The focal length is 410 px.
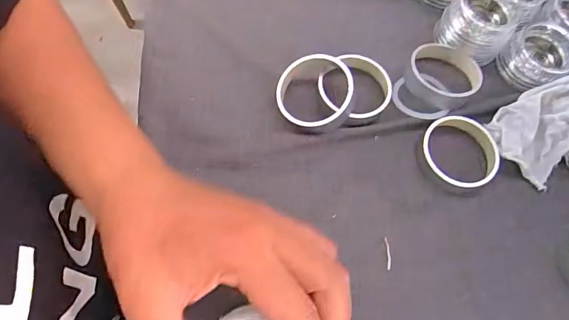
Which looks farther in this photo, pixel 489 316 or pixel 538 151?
pixel 538 151

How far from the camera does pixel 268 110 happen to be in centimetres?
35.5

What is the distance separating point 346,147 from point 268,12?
15.1 centimetres

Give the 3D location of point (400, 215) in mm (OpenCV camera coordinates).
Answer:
(95, 46, 341)

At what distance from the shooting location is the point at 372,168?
0.353 metres

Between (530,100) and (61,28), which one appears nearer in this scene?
(61,28)

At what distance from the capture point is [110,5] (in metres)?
1.096

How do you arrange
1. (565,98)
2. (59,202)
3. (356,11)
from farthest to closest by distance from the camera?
(356,11) > (565,98) > (59,202)

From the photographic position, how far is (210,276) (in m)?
0.203

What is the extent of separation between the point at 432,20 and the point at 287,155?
207 mm

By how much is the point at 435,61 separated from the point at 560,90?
10.5cm

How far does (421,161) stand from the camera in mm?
357

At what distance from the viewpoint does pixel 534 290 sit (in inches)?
12.78

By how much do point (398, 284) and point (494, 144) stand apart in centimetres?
14.6

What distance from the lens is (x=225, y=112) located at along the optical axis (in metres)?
0.357

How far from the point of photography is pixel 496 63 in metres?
0.396

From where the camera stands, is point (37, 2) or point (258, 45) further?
point (258, 45)

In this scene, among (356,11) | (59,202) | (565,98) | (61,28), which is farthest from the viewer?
(356,11)

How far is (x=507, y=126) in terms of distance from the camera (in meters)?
0.357

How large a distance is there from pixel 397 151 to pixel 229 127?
146 mm

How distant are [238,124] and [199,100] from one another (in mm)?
42

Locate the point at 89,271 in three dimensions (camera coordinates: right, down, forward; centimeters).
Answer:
(-13.5, 7.7, 28.7)

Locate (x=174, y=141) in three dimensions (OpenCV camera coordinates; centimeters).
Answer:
(-9.2, -1.6, 34.8)
